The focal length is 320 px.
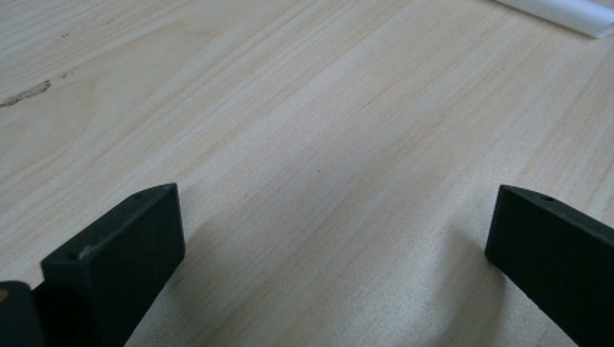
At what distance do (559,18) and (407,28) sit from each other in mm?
68

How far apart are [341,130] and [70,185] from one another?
0.099 meters

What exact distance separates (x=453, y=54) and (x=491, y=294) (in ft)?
0.327

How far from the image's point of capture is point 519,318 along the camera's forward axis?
9.0cm

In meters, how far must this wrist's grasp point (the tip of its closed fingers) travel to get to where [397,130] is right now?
0.035

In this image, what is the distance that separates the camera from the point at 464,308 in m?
0.091

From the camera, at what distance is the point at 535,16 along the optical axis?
14.8 centimetres

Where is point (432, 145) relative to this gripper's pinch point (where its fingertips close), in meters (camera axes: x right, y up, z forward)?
(0.037, 0.018, 0.003)

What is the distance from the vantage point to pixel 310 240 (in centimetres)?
10.0

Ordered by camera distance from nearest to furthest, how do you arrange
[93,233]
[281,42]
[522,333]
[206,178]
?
1. [93,233]
2. [522,333]
3. [206,178]
4. [281,42]

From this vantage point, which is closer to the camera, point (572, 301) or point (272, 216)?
point (572, 301)

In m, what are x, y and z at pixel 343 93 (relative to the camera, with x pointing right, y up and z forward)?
(0.015, 0.033, 0.128)

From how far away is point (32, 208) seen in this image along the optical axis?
10.5 cm

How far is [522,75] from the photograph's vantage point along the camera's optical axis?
0.431 feet

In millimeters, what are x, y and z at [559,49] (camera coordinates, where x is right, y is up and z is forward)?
(112, 55, 138)

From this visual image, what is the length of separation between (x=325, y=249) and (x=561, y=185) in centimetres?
8.5

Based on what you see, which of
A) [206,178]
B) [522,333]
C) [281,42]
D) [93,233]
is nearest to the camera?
[93,233]

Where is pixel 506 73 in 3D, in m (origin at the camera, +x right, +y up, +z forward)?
(0.084, 0.043, 0.132)

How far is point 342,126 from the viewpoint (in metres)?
0.120

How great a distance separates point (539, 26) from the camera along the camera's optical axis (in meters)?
0.145

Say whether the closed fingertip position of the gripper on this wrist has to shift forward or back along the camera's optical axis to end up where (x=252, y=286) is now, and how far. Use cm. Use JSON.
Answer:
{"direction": "back", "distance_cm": 1.9}

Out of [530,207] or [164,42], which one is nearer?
[530,207]

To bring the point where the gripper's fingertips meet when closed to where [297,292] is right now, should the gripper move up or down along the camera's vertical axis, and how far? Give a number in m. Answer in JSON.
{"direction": "down", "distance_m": 0.028}

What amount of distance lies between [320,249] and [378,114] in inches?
2.26

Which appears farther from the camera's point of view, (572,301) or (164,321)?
(164,321)

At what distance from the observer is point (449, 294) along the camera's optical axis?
9.3cm
